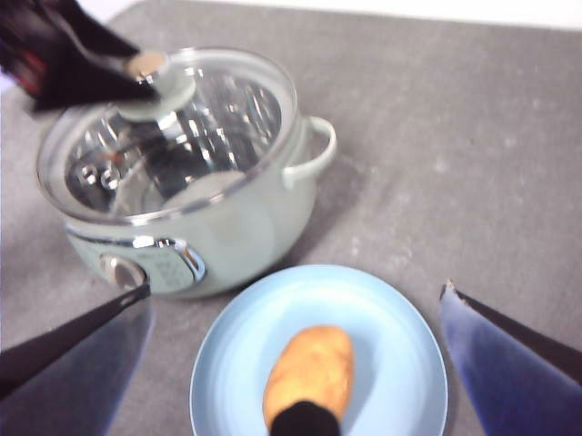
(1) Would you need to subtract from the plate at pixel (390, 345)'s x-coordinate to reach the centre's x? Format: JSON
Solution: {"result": "yes"}
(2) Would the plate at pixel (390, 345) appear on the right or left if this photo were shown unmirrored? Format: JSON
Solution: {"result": "right"}
